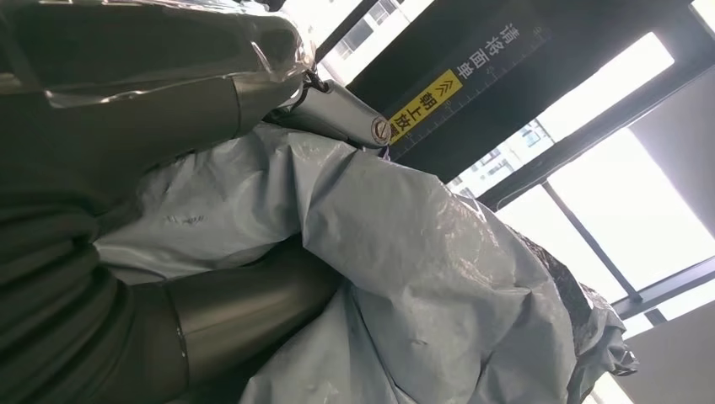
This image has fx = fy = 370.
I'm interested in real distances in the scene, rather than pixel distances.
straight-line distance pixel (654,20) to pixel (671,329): 2.87 metres.
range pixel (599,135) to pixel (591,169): 0.24 metres.
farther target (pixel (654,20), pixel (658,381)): Pixel (658,381).
